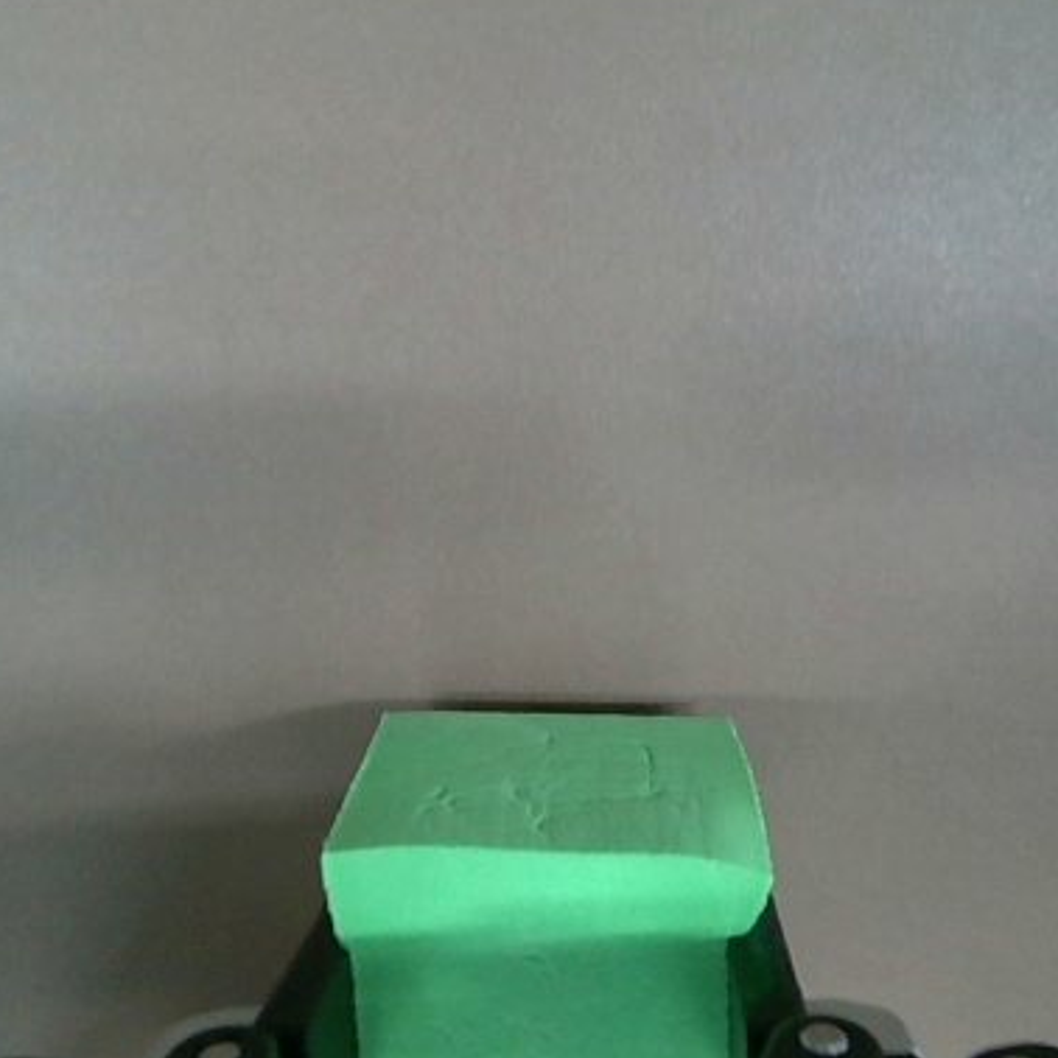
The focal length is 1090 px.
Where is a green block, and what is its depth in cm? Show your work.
Location: (547, 874)
Edges: (354, 965), (726, 965)
Size in pixels = 726 - 354 = 372 px
True size: about 4.7 cm
Depth = focal length * true size / size in pixels = 1090 * 4.7 / 372 = 13.8 cm
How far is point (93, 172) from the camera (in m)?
0.187
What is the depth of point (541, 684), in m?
0.208
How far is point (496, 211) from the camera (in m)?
0.193
